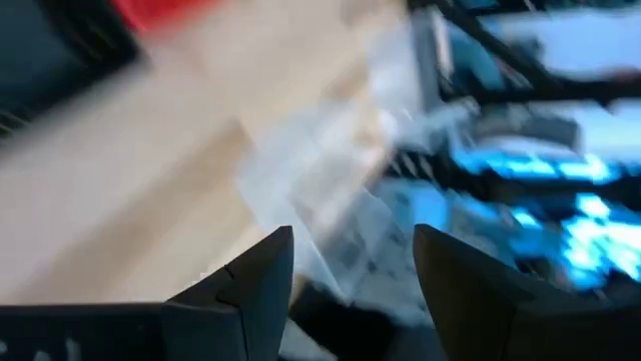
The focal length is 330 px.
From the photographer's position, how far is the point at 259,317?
0.07 m

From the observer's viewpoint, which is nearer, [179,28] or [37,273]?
[37,273]

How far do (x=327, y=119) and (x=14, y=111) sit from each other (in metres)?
0.32

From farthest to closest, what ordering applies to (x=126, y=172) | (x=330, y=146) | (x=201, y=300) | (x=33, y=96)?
1. (x=330, y=146)
2. (x=126, y=172)
3. (x=33, y=96)
4. (x=201, y=300)

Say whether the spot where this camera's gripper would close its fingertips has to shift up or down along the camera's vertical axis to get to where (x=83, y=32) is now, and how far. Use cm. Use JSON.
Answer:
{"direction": "up", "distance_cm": 11.1}

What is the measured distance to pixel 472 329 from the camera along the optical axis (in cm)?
7.2

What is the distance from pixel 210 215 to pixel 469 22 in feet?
1.78

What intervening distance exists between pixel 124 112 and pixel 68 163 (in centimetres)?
5.3

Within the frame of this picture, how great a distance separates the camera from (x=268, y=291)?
0.07m

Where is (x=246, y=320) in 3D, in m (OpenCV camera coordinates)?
(-0.014, 0.025, 0.061)

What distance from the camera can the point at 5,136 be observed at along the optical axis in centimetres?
19.1

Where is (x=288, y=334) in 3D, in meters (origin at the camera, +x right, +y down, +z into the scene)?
(-0.045, 0.196, 0.422)

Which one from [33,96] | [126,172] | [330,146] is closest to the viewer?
[33,96]

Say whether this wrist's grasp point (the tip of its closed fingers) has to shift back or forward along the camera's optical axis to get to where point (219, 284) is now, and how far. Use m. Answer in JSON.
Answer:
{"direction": "back", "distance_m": 0.044}

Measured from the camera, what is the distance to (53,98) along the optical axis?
0.20 meters

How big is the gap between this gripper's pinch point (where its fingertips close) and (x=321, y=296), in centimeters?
38.7

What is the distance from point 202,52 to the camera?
0.29m

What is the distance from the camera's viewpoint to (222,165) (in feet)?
1.06

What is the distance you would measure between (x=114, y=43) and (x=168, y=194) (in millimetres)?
131

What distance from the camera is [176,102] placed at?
27.9 cm

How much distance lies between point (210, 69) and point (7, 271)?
211mm

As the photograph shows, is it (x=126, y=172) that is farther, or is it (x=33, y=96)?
(x=126, y=172)

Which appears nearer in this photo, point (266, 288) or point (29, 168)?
point (266, 288)

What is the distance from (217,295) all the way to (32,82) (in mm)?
227

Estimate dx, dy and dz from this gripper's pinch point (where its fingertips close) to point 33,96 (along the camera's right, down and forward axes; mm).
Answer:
(-188, -73, 87)

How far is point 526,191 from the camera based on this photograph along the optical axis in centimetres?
76.6

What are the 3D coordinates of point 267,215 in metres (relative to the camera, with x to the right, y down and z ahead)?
(-0.064, 0.036, 0.376)
